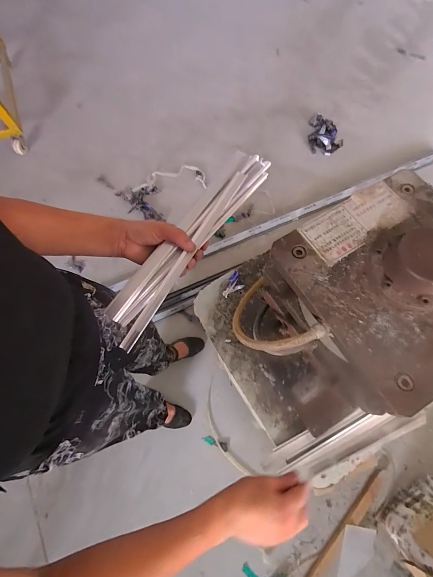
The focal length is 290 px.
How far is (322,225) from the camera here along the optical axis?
353 millimetres

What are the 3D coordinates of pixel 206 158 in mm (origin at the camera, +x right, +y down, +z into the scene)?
(-75, -931, 2090)

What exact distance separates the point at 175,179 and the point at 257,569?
1.956 m

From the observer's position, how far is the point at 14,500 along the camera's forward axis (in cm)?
120.8

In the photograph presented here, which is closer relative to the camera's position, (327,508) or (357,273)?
(357,273)

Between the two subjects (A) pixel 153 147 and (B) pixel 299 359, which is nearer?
(B) pixel 299 359

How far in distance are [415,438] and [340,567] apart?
590mm

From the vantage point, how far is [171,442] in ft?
4.372

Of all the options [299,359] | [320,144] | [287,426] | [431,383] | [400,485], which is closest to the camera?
[431,383]

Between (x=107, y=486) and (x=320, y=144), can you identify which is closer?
(x=107, y=486)

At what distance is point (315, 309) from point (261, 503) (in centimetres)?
26.3

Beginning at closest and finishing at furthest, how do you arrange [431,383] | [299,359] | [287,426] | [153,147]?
[431,383]
[299,359]
[287,426]
[153,147]

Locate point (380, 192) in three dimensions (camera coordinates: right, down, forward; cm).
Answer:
(20.4, -11.9, 36.4)

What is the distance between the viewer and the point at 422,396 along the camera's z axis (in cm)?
28.0

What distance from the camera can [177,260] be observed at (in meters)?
0.457

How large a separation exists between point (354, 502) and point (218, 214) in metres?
1.329

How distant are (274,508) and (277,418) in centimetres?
16.8

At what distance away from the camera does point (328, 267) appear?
33.4 cm

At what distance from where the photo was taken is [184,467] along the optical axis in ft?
4.187

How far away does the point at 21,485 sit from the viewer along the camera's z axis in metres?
1.254

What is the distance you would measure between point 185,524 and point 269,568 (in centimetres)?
114.4

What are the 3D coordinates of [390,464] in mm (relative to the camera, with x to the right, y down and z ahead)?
(730, 738, 1226)

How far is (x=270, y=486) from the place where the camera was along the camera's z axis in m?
0.393
